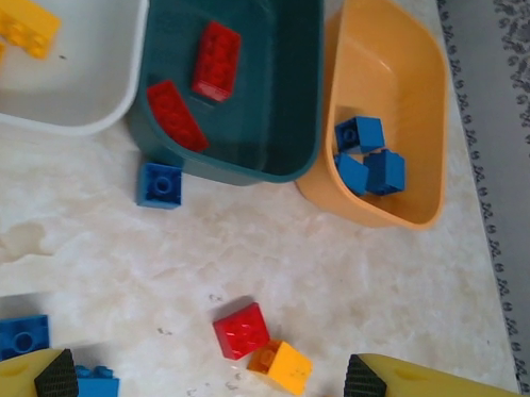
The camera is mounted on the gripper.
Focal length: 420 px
**By how much, and which way, is the teal tub at (263, 133) off to the side of the gripper, in millimetres?**
The left-right offset of the teal tub at (263, 133) with respect to the end effector is 51 millimetres right.

**By how much, and which way, is the white tub at (73, 93) off to the side of the gripper, in millimetres?**
The left-right offset of the white tub at (73, 93) with respect to the end effector is 109 millimetres left.

**By how much, and which way, is the small blue brick at (21, 335) off to the side of the gripper, in millimetres?**
The left-right offset of the small blue brick at (21, 335) with respect to the end effector is 122 millimetres left.

**Going 300 millimetres along the direction the fingers point: short of the small blue brick at (21, 335) still? True or false?**
false

**In the wrist-mounted camera's picture, how far above or below the tool's aim does the white tub at (73, 93) appear, in millimetres?**
For the arm to point straight at the white tub at (73, 93), its up/down shift in the gripper's own frame is 17 millimetres up.

**Along the approach direction, how far must the gripper still advance to reach the teal tub at (263, 133), in millimetres?**
Measured along the approach axis, the fingertips are short of the teal tub at (263, 133) by 340 millimetres.

